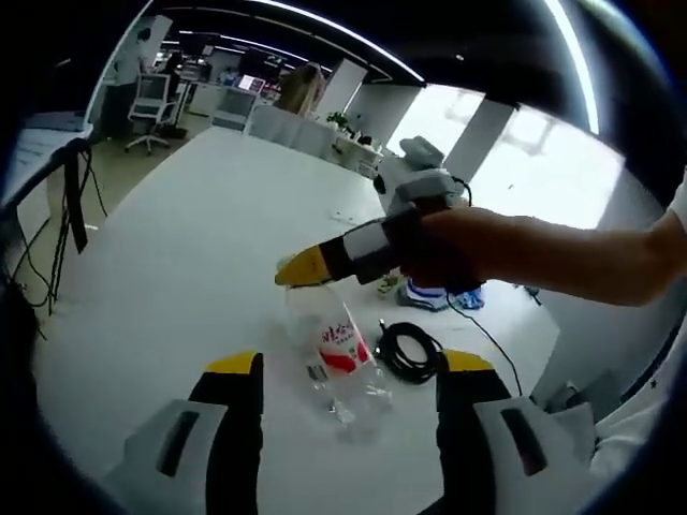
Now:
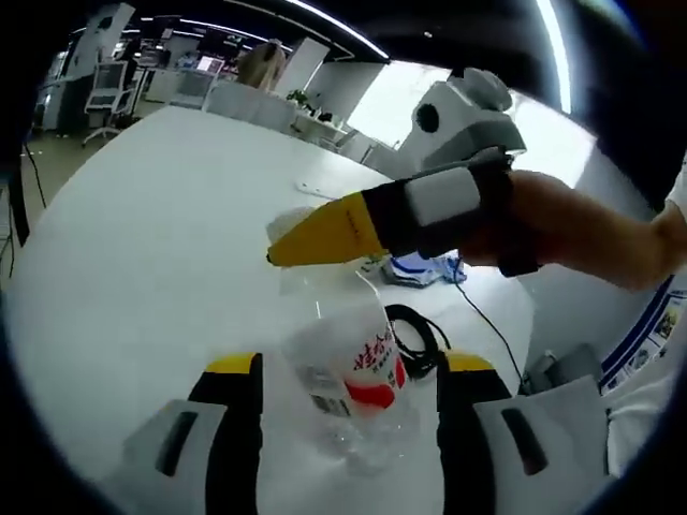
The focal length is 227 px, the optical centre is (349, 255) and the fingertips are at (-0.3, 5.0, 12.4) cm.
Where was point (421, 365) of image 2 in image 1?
[421, 374]
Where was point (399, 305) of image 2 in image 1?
[407, 323]
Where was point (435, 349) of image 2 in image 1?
[433, 361]
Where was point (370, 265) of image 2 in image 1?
[386, 288]
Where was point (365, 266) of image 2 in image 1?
[381, 288]
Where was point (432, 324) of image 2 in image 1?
[435, 341]
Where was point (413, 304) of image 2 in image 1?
[420, 323]
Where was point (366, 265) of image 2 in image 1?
[382, 287]
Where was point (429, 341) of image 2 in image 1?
[432, 355]
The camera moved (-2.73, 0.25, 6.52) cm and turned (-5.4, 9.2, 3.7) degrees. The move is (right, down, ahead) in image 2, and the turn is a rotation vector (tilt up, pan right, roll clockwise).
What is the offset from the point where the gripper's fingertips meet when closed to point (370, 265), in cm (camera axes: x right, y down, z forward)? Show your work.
Same point in image 1: (386, 288)
Lens distortion: small
Without the rotation = (386, 288) rotated by (5.4, -9.2, -3.7) degrees = (350, 265)
Parallax in x = 350 - 370 = -20 px
Pixels from centre = 350 - 349 = 1 px
Depth = (focal length * move right - pixels from centre * move ahead) / parallax = (227 * (-2.73) - 1 * 6.52) / (-20) = (-619.71 - 6.52) / (-20) = -626.23 / (-20) = 31.3 cm
Right of the camera = (x - centre x) * depth / focal length = (370 - 349) * 31.3 / 227 = 2.9 cm
Down from the camera = (y - centre y) * depth / focal length = (265 - 255) * 31.3 / 227 = 1.4 cm
Offset = (right, down, depth) - fingertips = (2.9, 1.4, 31.3) - (-0.3, 5.0, 12.4) = (3.2, -3.6, 18.9) cm
Between the fingers? no
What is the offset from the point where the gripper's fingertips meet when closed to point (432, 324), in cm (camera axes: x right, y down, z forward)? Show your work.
Same point in image 1: (435, 341)
Lens distortion: too large to triangulate
Estimated depth ~ 29.5 cm
Right of the camera ~ 11.7 cm
Down from the camera ~ 9.8 cm
Offset = (right, down, depth) - fingertips = (11.7, 9.8, 29.5) - (-0.3, 5.0, 12.4) = (12.0, 4.8, 17.1) cm
Between the fingers? no
